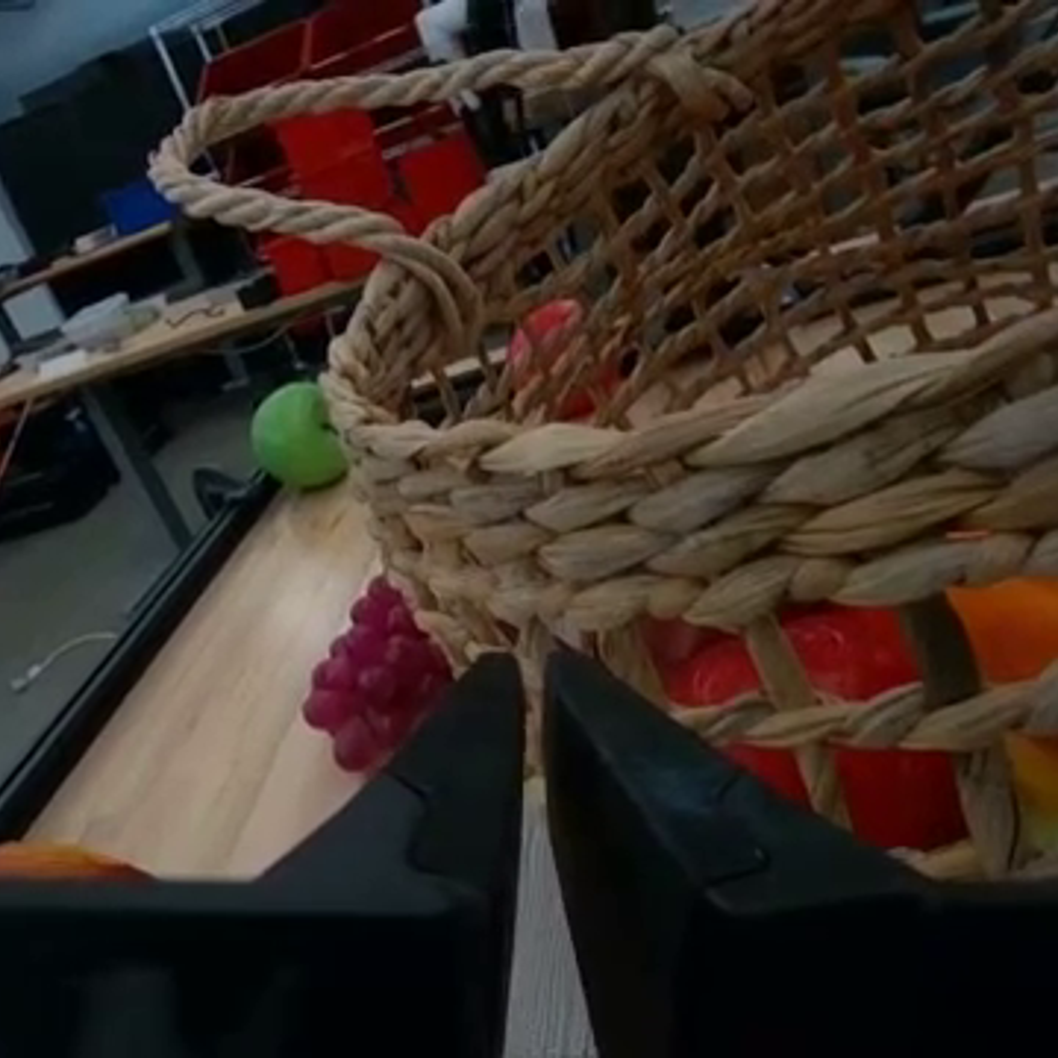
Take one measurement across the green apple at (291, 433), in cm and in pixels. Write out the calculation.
True size ≈ 7.7 cm
Endpoints: (277, 391), (310, 485)
Size in the image = √((310 - 277)² + (485 - 391)²) = 100 px
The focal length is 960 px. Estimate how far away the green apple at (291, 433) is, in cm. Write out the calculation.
Distance = focal length × true size / size in the image = 960 × 7.7 / 100 = 73.9 cm
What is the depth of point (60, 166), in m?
5.026
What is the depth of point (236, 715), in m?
0.488
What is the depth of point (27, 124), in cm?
502.2
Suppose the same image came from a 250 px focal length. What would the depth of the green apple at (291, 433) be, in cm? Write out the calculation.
Distance = focal length × true size / size in the image = 250 × 7.7 / 100 = 19.2 cm
